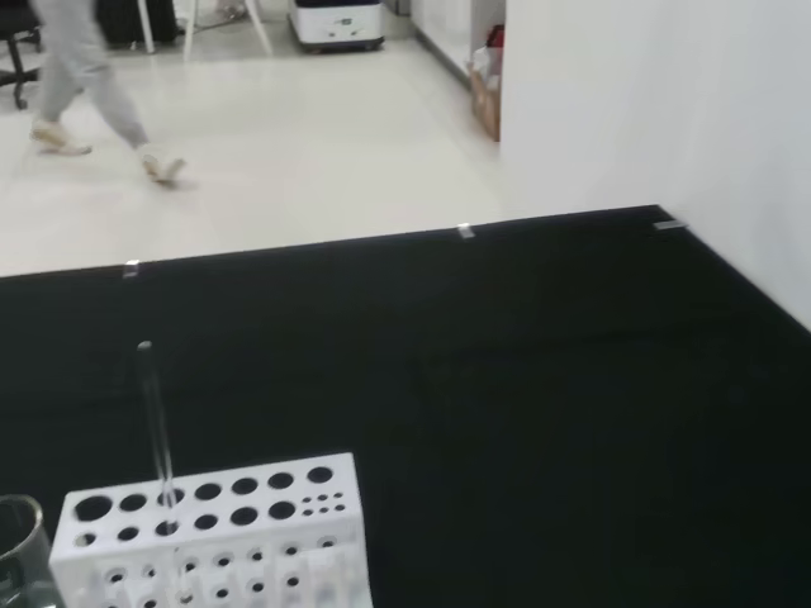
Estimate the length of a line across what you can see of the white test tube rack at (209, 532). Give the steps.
True size: about 22.5 cm
Edge pixels: (50, 557), (362, 529)
Size in the image = sqrt((362 - 50)^2 + (557 - 529)^2) = 313 px
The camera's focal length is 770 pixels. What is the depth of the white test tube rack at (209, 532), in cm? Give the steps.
Distance = focal length * true size / size in the image = 770 * 22.5 / 313 = 55.4 cm
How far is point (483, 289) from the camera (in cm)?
106.1
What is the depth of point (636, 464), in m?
0.764
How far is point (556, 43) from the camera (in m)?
1.611
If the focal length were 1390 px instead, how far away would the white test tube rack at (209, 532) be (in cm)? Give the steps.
Distance = focal length * true size / size in the image = 1390 * 22.5 / 313 = 99.9 cm
